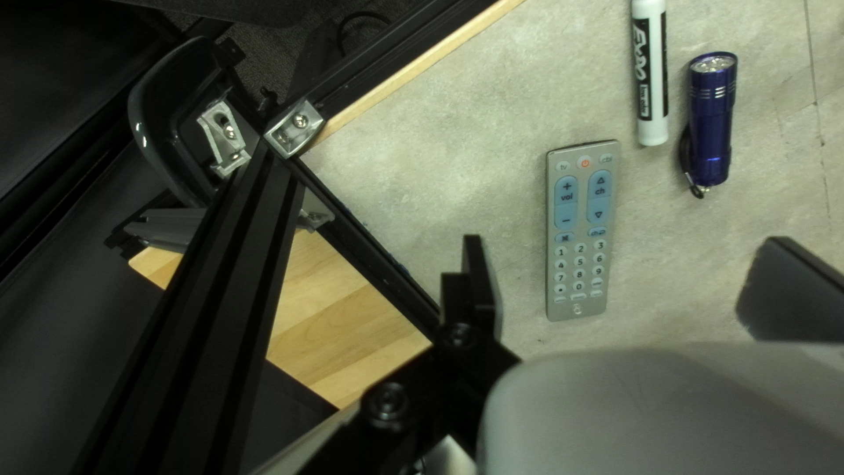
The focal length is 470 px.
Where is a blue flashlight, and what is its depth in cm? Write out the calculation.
Pixel: (704, 142)
Endpoints: (702, 197), (713, 52)
Size in the image = sqrt((713 - 702)**2 + (197 - 52)**2) = 145 px
Actual size ~ 9.8 cm
Distance = focal length * actual size / size in the image = 470 * 9.8 / 145 = 31.8 cm
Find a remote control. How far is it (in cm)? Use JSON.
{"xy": [581, 164], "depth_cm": 30.8}
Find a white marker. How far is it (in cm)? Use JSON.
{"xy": [655, 91], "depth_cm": 28.4}
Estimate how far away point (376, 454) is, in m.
0.089
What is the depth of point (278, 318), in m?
0.392
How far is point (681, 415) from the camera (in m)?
0.069
